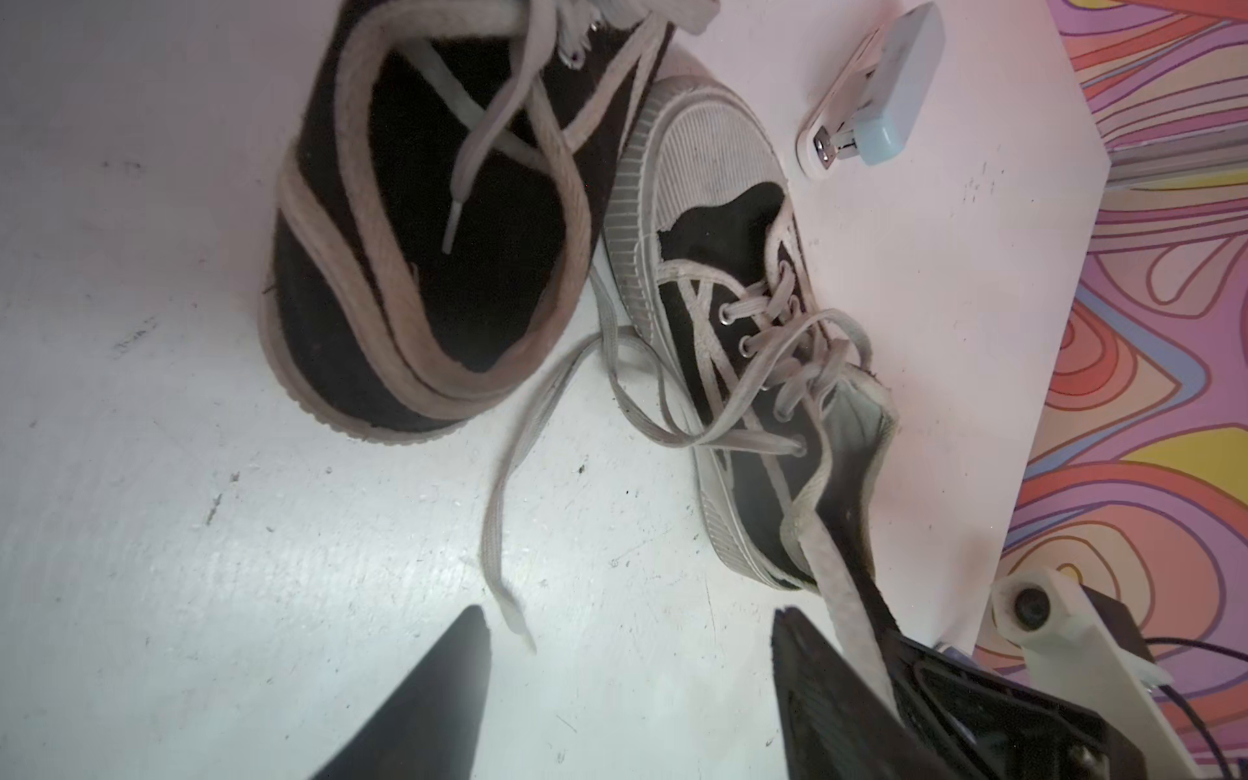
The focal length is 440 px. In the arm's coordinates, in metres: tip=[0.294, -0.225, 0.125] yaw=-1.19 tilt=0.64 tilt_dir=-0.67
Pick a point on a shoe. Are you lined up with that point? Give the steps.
Shoe: pixel (379, 272)
Spot straight below the gripper: (485, 473)
Error right in the picture ≈ -0.039 m
Error up in the picture ≈ 0.073 m
Picture right, in the arm's axes = (cos(yaw), sin(yaw)) = (cos(-1.19), sin(-1.19)) = (0.372, -0.928)
Picture up, in the arm's axes = (-sin(yaw), cos(yaw)) = (0.928, 0.372)
Move = error right · picture right + error up · picture up = -0.039 · (0.372, -0.928) + 0.073 · (0.928, 0.372) = (0.053, 0.063) m
New position = tip + move = (0.294, -0.225) + (0.053, 0.063) = (0.347, -0.162) m
Length of the move = √(0.053² + 0.063²) = 0.082 m
Lined up (within 0.02 m)? 0.082 ≥ 0.02, so no
